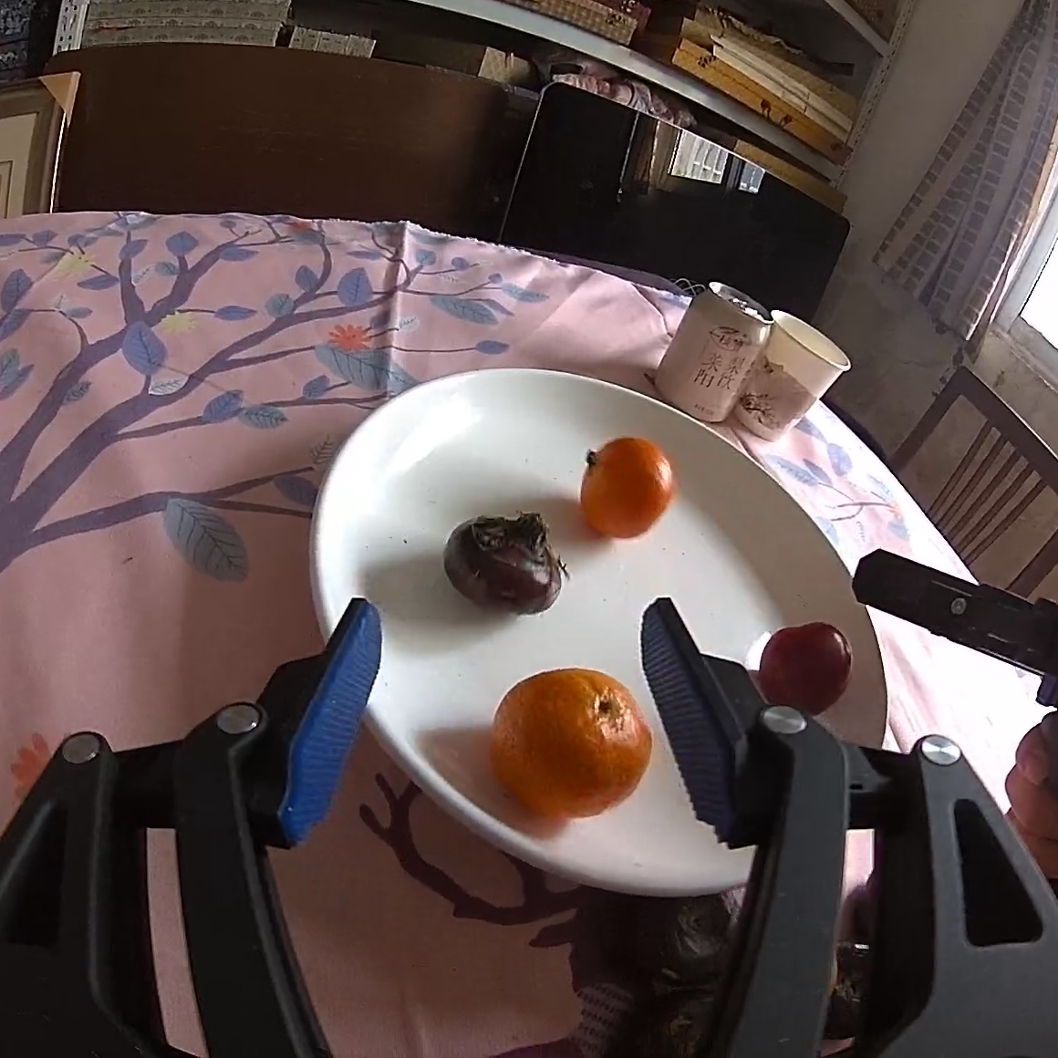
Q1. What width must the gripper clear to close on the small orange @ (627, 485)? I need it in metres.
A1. ~0.042 m.

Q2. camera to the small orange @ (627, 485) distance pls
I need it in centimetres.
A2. ~24.1 cm.

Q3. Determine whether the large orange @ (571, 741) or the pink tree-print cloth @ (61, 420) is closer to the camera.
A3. The large orange.

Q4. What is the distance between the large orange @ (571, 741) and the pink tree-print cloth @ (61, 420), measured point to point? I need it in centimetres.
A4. ~25.5 cm.

